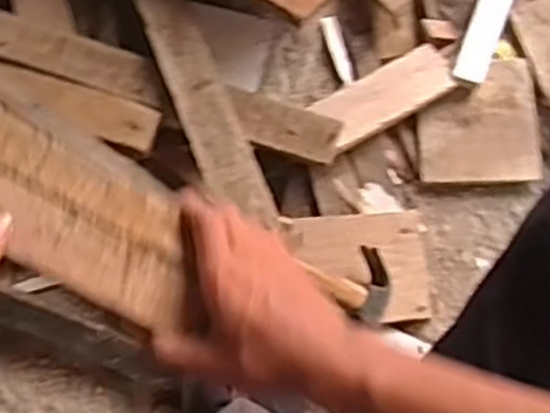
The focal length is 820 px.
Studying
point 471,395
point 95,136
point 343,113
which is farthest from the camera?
point 343,113

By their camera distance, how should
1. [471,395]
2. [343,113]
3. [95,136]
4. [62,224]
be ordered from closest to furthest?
[471,395] → [62,224] → [95,136] → [343,113]

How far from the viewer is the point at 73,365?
0.748m

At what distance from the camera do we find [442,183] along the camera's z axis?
82.2cm

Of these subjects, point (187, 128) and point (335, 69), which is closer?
point (187, 128)

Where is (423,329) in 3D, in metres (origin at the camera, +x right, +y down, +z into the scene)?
(0.140, 0.116, 0.784)

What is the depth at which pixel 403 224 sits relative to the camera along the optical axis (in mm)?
794

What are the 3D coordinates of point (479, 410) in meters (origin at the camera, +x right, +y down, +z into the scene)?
(0.101, 0.101, 0.412)

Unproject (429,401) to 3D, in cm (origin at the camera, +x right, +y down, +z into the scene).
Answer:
(7.9, 10.0, 42.7)

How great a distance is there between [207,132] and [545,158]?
342mm

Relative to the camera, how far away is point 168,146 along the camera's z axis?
776 millimetres

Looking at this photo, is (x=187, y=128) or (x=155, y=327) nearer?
(x=155, y=327)

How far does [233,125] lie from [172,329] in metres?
0.282

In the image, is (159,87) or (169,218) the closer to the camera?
(169,218)

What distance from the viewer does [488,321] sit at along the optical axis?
23.05 inches

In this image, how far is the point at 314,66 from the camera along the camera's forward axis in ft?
2.785

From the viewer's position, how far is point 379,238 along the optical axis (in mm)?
784

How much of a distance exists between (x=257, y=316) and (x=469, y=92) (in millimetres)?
446

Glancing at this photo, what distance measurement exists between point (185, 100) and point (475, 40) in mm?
309

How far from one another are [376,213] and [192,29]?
25.1cm

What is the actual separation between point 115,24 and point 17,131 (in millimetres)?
366

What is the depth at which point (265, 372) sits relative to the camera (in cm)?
48.7

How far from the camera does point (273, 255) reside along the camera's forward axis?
1.710ft
